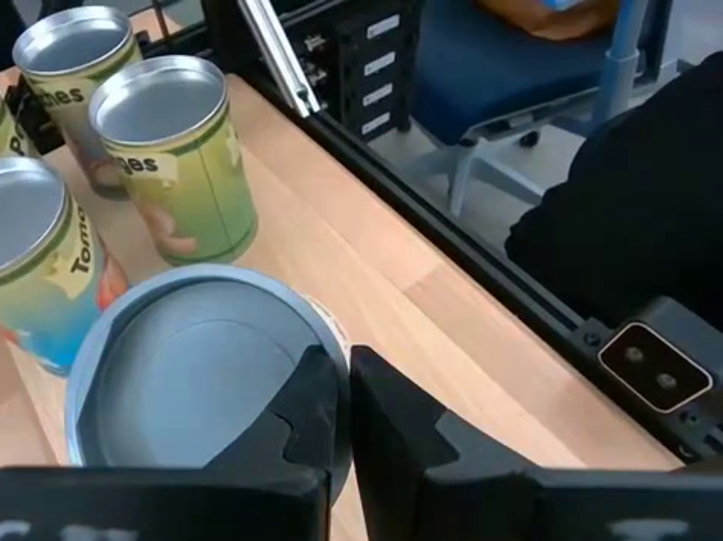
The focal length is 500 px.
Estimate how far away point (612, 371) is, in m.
0.270
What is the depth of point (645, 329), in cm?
24.1
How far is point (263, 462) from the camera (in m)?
0.059
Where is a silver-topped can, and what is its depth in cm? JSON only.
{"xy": [3, 244], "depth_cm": 19.7}
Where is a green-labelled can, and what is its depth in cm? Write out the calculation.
Location: (159, 105)
Edges: (123, 175), (239, 148)
Apparent span = √((239 - 123)² + (175 - 148)²) = 119 px
Actual span ≈ 5.9 cm
Depth = focal length × actual span / apparent span = 500 × 5.9 / 119 = 24.8 cm
